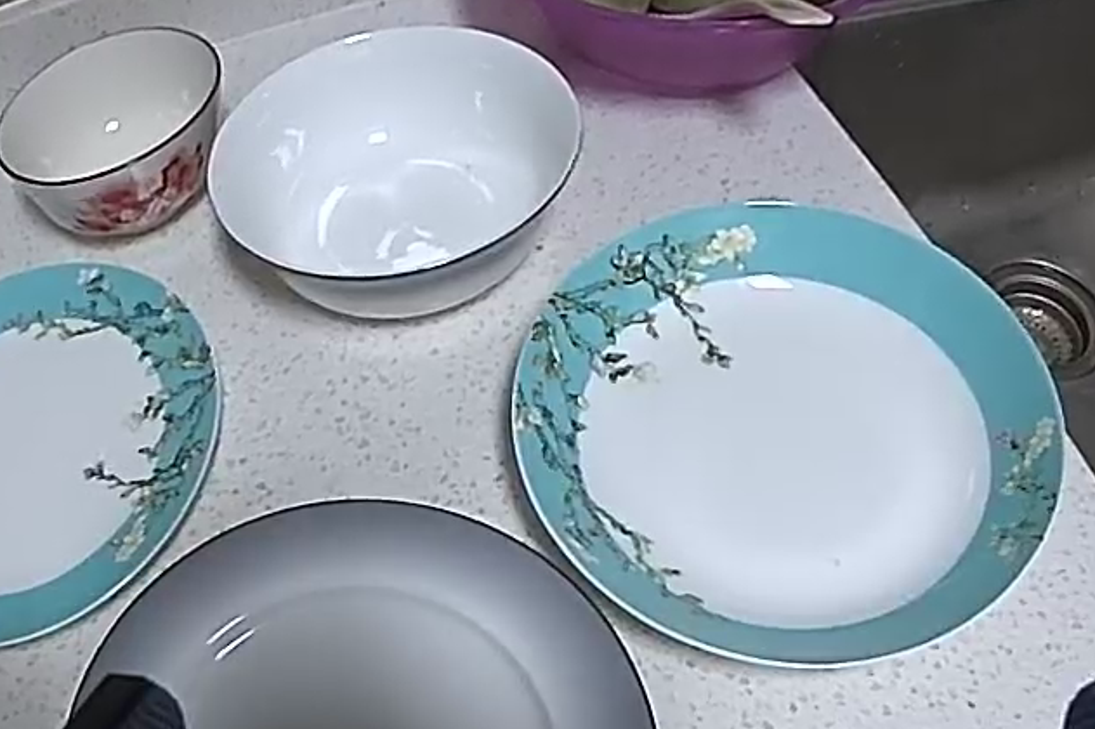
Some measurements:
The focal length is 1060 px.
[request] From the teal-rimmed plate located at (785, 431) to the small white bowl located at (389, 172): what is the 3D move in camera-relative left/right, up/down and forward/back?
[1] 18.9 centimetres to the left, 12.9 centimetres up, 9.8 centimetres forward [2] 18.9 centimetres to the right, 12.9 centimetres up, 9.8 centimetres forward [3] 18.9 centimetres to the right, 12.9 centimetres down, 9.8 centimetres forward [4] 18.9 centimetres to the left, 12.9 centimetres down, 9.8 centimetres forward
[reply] [1] 18.9 centimetres to the left, 12.9 centimetres up, 9.8 centimetres forward
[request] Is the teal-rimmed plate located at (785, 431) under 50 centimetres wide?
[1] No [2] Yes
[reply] [2] Yes
